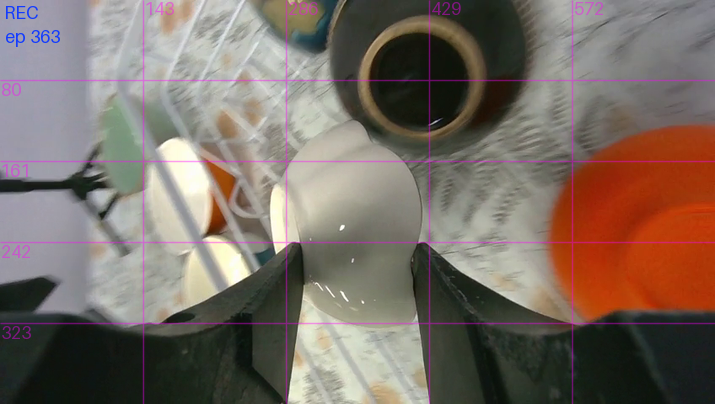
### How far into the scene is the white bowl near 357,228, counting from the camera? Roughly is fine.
0.14m

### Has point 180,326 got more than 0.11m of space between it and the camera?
no

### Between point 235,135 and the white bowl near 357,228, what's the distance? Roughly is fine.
0.30m

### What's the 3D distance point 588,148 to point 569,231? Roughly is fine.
0.07m

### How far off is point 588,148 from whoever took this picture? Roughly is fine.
0.21m

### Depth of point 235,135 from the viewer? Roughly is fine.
0.40m

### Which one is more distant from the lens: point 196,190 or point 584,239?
point 196,190

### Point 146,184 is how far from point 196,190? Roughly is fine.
0.09m

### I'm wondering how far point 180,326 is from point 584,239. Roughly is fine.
0.16m

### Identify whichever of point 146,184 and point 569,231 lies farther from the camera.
point 146,184

